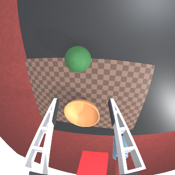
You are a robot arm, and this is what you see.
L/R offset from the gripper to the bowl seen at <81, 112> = 0.9 cm left
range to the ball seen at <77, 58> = 20.7 cm
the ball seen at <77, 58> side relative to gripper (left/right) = left
